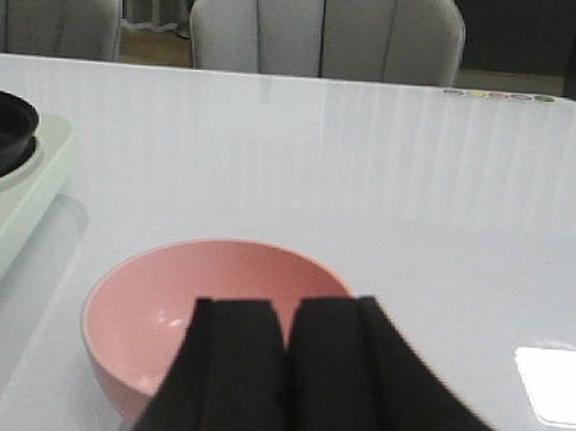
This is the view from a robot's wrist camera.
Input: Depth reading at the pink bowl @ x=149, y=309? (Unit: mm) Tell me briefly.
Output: Around 389 mm.
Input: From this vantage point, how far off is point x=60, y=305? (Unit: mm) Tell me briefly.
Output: Maybe 444 mm.
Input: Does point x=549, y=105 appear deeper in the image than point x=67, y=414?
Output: yes
